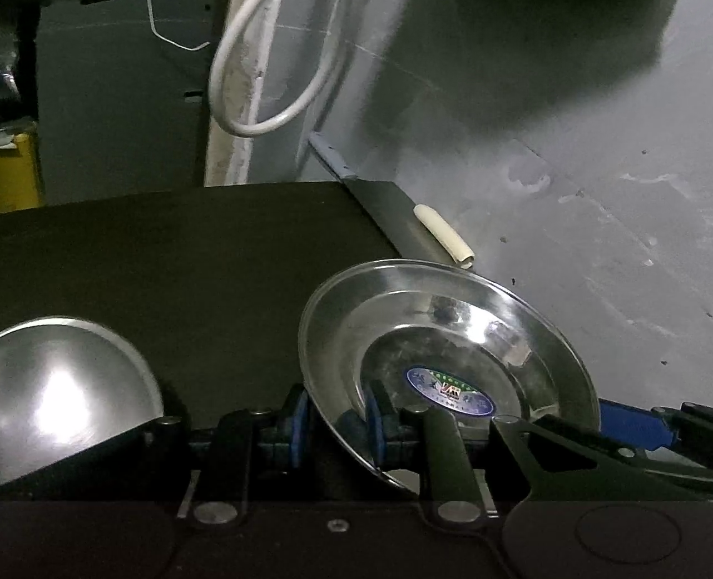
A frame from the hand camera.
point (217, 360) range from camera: 26.5 centimetres
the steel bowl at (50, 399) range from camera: 17.9 centimetres
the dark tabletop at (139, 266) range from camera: 30.1 centimetres
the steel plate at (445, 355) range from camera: 21.5 centimetres
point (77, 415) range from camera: 18.4 centimetres
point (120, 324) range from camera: 25.8 centimetres
